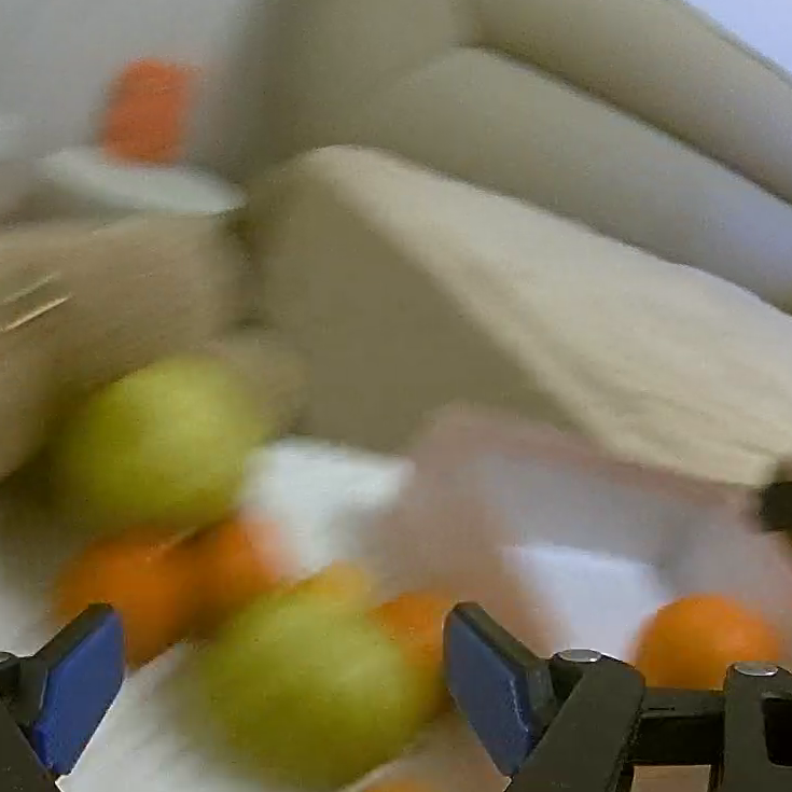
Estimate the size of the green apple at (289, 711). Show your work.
Actual span ~ 5.7 cm
Opposite edges: (240, 759), (377, 627)
Span in the image = sqrt((377 - 240)**2 + (759 - 627)**2) = 190 px
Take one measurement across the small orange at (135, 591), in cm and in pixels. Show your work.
Actual span ~ 4.1 cm
Opposite edges: (80, 555), (186, 625)
Span in the image = sqrt((186 - 80)**2 + (625 - 555)**2) = 127 px
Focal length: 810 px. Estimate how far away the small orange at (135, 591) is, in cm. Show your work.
Distance = focal length * actual span / span in the image = 810 * 4.1 / 127 = 26.1 cm
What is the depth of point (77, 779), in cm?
21.3
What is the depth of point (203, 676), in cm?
23.8
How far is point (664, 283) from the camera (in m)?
1.25
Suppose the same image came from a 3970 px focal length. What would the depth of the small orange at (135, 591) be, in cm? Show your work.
Distance = focal length * actual span / span in the image = 3970 * 4.1 / 127 = 128.2 cm
